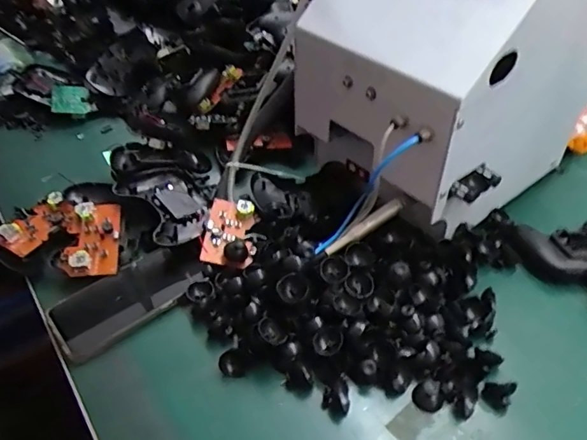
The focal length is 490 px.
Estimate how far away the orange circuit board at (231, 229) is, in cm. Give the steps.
Edges: (232, 201), (220, 265)
True span across the line of sight ≈ 7.4 cm
Span in pixels = √((232 - 220)² + (265 - 201)²) = 65 px
Distance = focal length × true span / span in pixels = 490 × 7.4 / 65 = 55.8 cm
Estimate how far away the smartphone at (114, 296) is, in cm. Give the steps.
Edges: (54, 335), (198, 251)
True span across the line of sight ≈ 17.4 cm
Span in pixels = √((198 - 54)² + (335 - 251)²) = 167 px
Distance = focal length × true span / span in pixels = 490 × 17.4 / 167 = 51.1 cm
